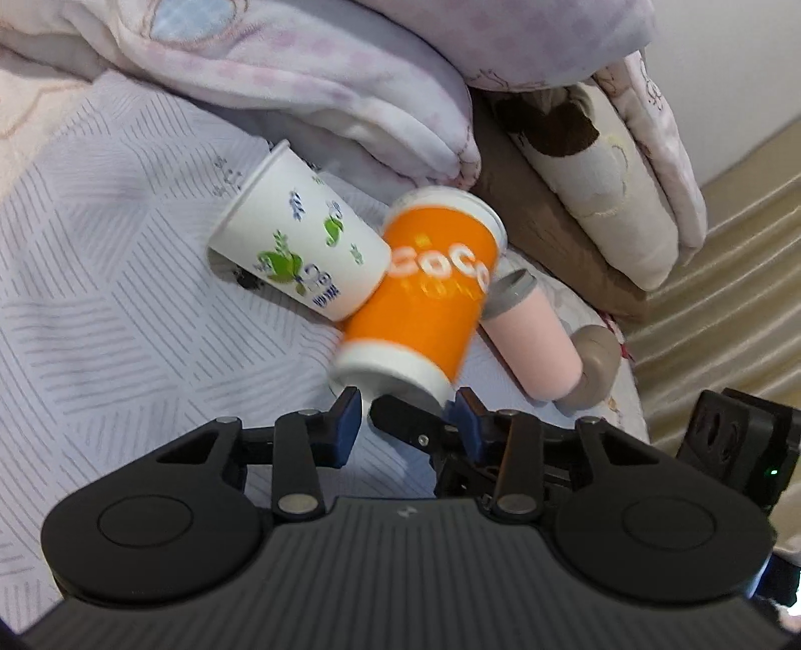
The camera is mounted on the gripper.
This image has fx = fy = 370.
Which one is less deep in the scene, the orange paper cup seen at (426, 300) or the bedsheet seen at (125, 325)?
That would be the bedsheet.

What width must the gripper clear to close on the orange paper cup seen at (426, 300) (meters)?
That'd be about 0.059 m.

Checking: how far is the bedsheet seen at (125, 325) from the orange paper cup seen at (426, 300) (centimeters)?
It's about 14.3 cm.

